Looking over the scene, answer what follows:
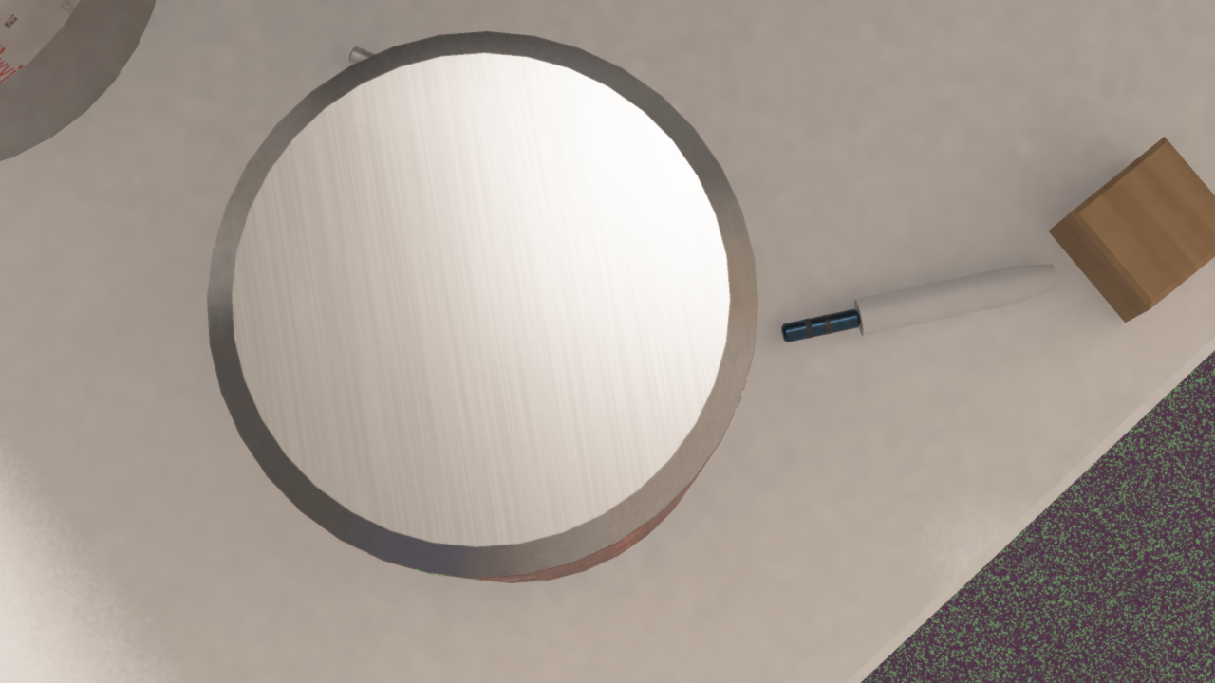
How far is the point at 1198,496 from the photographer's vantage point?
127.4 cm

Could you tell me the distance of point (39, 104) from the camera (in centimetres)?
39.8

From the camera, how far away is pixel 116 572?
408 mm

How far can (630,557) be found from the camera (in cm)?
40.8

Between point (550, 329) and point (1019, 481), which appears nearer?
point (550, 329)

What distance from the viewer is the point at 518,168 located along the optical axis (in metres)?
0.304

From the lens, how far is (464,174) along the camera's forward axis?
0.304 metres

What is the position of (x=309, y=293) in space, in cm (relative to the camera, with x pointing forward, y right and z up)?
(30.2, -3.9, 0.6)

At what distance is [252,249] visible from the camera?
30.3cm

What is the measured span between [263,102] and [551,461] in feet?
0.469

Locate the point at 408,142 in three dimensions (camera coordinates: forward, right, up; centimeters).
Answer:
(30.4, -2.7, 2.7)

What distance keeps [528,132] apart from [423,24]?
120mm

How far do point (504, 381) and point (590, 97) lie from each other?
0.040 m

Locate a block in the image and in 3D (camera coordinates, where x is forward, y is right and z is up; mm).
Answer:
[1142,230], at (392, 92, 19)

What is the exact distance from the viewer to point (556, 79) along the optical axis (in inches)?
12.02

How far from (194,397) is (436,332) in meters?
0.122

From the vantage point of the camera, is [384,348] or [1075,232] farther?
[1075,232]
